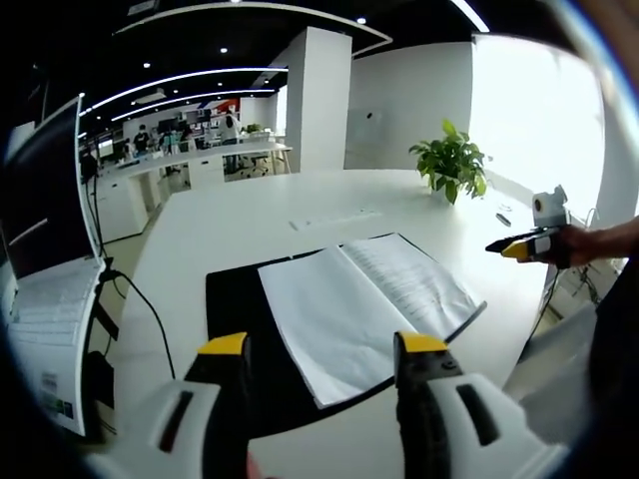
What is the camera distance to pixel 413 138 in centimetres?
247.6

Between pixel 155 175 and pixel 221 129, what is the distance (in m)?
1.968

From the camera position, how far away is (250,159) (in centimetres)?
401.3

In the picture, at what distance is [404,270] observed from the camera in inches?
16.06

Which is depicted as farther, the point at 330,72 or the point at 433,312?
the point at 330,72

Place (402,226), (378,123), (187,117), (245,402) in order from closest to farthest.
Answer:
1. (245,402)
2. (402,226)
3. (378,123)
4. (187,117)

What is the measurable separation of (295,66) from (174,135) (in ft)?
12.349

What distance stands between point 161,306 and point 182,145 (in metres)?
4.001

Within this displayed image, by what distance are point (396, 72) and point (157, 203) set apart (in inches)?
163.91

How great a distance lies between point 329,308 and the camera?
0.328m

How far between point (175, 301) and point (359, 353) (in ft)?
1.088

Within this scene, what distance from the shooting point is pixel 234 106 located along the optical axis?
5.307 metres

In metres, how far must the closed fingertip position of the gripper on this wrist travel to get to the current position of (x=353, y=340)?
0.186

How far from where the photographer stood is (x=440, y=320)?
29.1cm

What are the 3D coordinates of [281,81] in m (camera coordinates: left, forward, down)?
(1.291, 5.161, -4.969)

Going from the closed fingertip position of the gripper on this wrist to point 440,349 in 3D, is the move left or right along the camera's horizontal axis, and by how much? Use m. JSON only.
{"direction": "right", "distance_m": 0.052}

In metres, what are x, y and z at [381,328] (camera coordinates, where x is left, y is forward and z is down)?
(-0.090, 0.289, 0.135)

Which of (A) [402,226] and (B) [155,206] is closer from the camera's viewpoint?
(A) [402,226]

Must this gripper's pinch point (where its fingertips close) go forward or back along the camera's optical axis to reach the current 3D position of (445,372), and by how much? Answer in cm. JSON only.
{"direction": "back", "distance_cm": 5.5}

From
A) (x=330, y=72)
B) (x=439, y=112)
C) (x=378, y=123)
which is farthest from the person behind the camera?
(x=378, y=123)

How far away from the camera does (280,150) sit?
90.64 inches

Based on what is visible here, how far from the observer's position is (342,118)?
2.714 m

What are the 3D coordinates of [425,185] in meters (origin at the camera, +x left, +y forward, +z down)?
(-0.610, 1.104, -0.319)

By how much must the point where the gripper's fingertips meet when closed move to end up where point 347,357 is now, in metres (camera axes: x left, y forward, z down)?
(-0.031, 0.136, 0.102)

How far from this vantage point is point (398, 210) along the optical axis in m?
0.721

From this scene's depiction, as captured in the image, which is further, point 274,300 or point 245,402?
point 274,300

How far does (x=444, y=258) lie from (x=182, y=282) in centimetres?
60.3
